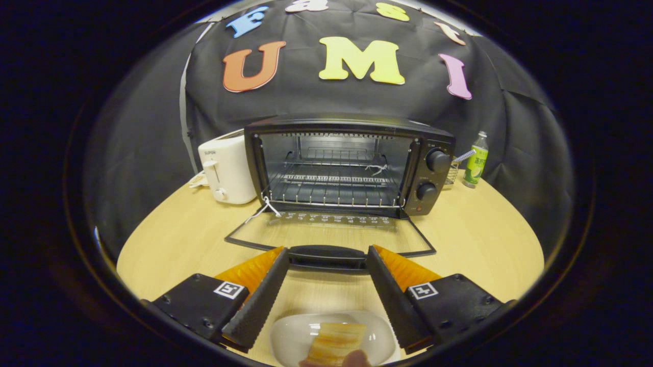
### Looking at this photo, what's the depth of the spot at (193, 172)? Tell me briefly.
Maybe 638 mm.

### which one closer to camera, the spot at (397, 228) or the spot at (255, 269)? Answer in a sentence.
The closer one is the spot at (255, 269).

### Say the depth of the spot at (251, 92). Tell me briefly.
509 mm.

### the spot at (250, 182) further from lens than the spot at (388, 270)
yes

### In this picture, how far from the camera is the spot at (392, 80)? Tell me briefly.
Maybe 497 mm.

